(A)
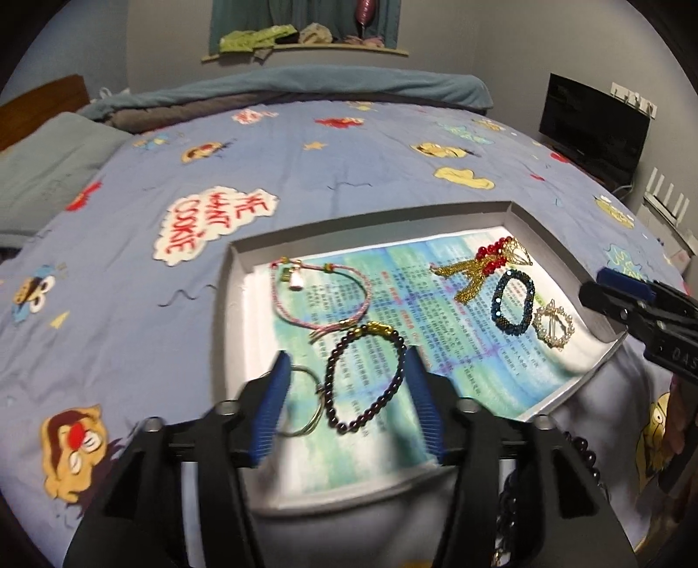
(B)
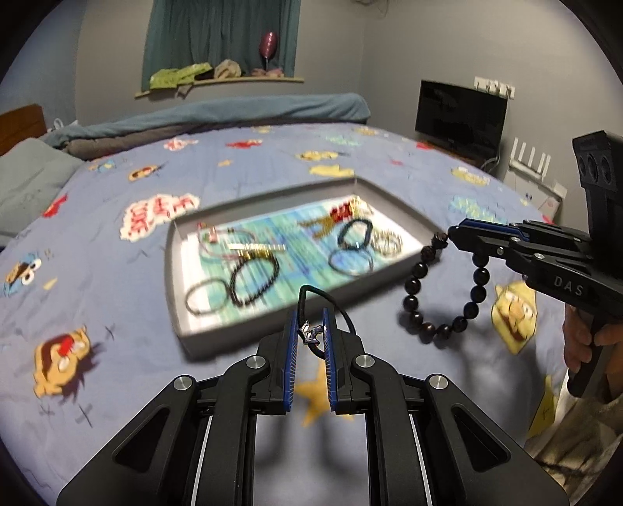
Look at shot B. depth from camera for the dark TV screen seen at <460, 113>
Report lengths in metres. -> 1.156 metres
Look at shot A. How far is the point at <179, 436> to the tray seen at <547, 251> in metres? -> 0.312 metres
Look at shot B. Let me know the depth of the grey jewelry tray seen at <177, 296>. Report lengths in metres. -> 0.198 metres
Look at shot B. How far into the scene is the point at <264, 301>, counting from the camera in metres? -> 0.218 metres
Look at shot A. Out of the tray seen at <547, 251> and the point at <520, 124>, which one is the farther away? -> the point at <520, 124>
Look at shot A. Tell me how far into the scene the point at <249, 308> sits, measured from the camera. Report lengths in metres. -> 0.195 metres
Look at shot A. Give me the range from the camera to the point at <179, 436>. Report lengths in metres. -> 0.064 metres
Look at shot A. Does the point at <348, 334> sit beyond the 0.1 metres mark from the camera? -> yes
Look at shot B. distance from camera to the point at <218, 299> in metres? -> 0.214 metres
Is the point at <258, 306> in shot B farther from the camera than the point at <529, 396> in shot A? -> yes
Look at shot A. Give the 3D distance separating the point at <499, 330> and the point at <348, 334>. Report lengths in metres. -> 0.116 metres
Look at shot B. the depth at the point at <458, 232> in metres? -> 0.153 metres
